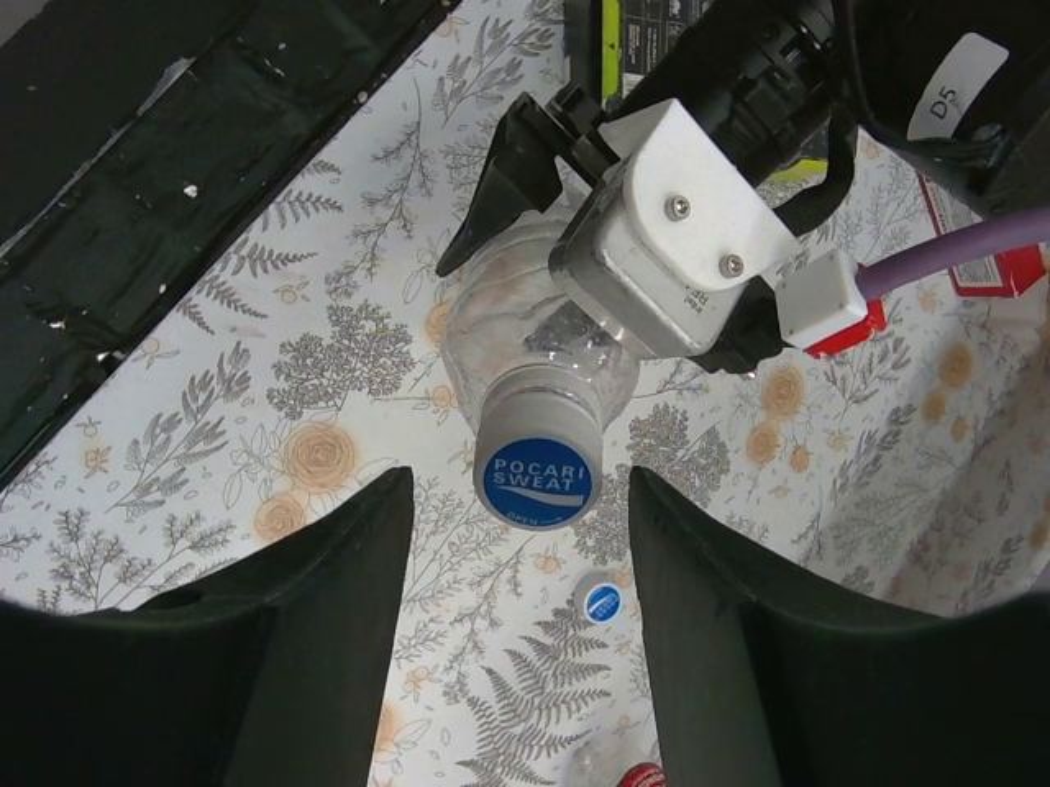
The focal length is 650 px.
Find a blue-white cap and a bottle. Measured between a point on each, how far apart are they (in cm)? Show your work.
Blue-white cap: pixel (537, 454), depth ~ 14.1 cm
Bottle: pixel (542, 377), depth ~ 15.3 cm
Gap in the image plane ~ 1.7 cm
Depth gap = 15.3 - 14.1 = 1.2 cm
Distance = sqrt(gap in the image plane**2 + depth gap**2) = sqrt(1.7**2 + 1.2**2) = 2.1 cm
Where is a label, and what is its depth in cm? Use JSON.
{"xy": [975, 58], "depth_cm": 15.9}
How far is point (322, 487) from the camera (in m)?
0.37
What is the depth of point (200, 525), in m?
0.35
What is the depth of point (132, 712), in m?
0.05
